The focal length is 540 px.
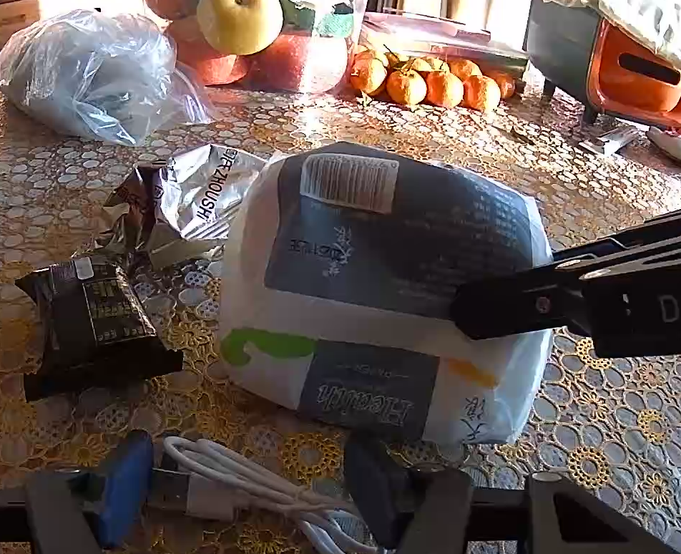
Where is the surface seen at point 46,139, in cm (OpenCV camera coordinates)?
(-21.3, -10.6, 34.6)

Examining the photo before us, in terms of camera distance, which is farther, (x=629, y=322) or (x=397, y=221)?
(x=397, y=221)

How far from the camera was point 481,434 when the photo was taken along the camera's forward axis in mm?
170

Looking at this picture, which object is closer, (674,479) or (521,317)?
(521,317)

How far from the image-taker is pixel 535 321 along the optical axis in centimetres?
14.9

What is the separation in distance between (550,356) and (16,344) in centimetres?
23.1

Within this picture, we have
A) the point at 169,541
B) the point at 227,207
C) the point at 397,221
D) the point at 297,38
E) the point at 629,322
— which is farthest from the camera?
the point at 297,38

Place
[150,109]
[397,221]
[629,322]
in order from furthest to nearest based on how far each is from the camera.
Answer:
[150,109] > [397,221] > [629,322]

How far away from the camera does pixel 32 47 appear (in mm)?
329

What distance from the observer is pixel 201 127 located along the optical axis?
37.8 cm

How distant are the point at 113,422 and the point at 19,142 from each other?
280mm

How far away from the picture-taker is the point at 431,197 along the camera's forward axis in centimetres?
17.1

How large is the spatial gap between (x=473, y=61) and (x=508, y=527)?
527 millimetres

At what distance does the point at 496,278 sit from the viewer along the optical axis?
6.36 inches

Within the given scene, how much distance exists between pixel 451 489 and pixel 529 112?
0.508 m

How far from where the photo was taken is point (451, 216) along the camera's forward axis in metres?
0.170

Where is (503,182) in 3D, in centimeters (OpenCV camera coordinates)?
(11.7, -6.8, 36.8)

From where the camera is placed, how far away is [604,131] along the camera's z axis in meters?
0.529

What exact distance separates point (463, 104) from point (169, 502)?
45.4cm

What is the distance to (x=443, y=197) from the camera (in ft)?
0.562

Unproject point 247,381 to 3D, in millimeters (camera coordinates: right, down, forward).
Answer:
(-31, 35, 176)

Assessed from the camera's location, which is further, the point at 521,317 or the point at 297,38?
the point at 297,38

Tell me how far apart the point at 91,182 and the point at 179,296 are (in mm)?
128
